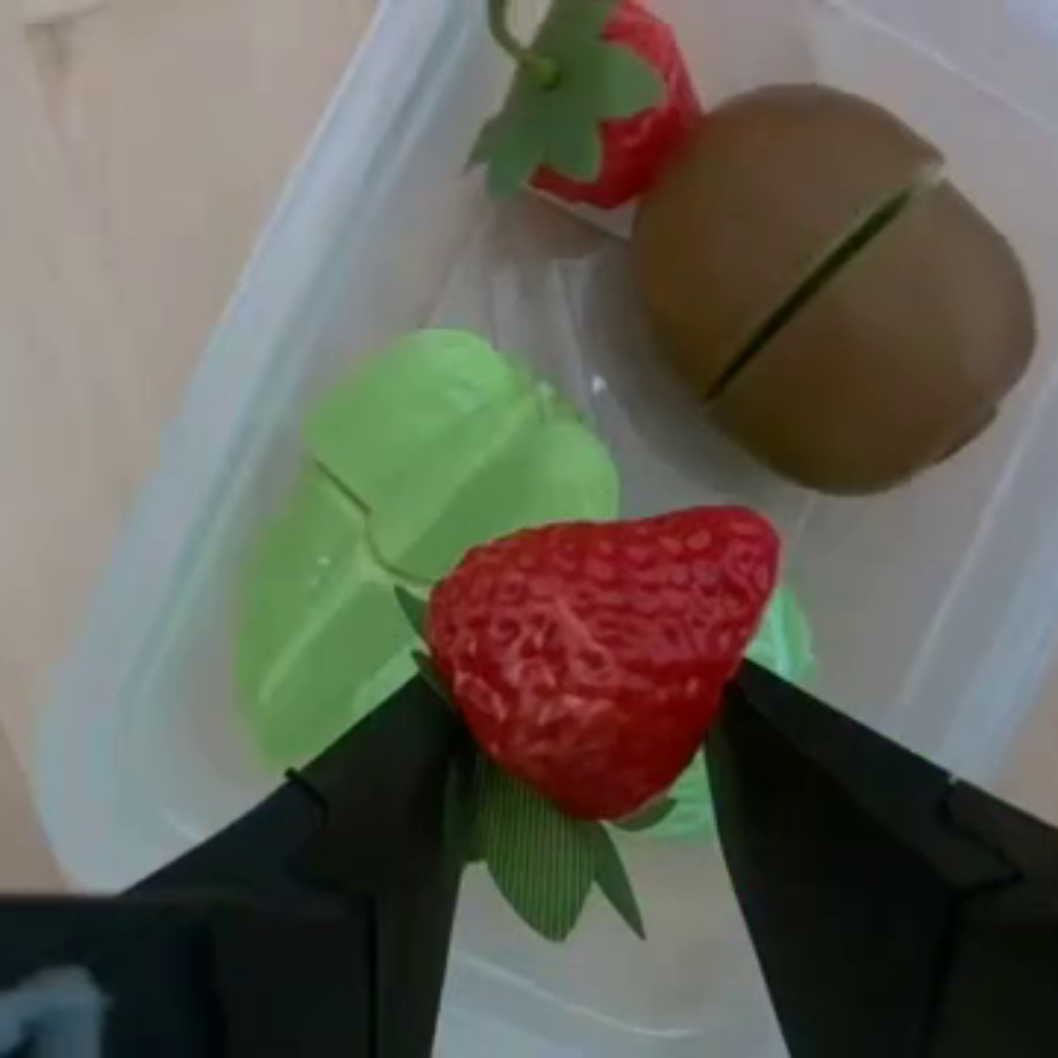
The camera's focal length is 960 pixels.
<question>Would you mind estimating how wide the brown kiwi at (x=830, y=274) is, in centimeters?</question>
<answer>4.7</answer>
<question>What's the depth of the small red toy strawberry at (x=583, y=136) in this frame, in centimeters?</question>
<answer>14.8</answer>
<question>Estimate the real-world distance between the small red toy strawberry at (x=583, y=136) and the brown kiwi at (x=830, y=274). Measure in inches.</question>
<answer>1.7</answer>
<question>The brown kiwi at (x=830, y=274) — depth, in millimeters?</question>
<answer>136</answer>
